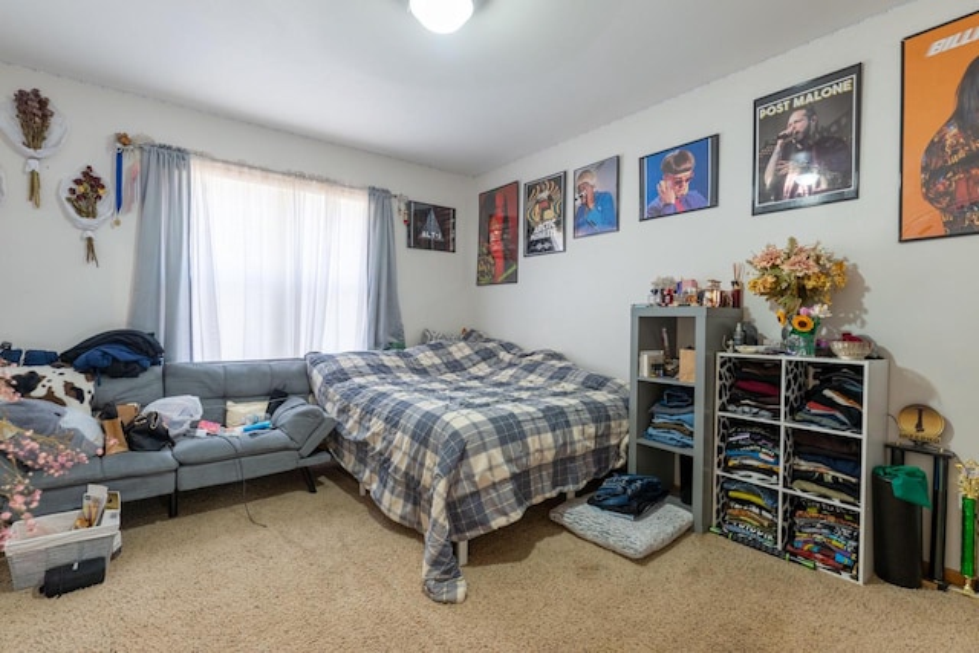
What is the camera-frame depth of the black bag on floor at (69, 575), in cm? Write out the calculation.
Opposite edges: (39, 587), (106, 566)
Actual size across the view ≈ 29.0 cm
Size in the image = √((106 - 39)² + (587 - 566)²) = 70 px
Focal length ≈ 460 px
Distance = focal length × actual size / size in the image = 460 × 29.0 / 70 = 190.6 cm
